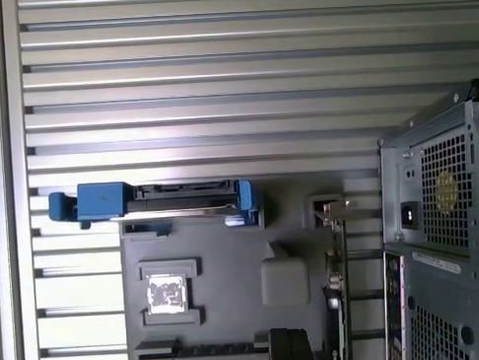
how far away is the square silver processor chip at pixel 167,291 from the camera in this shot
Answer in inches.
14.2 inches

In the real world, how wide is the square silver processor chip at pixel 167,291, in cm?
3.7 centimetres

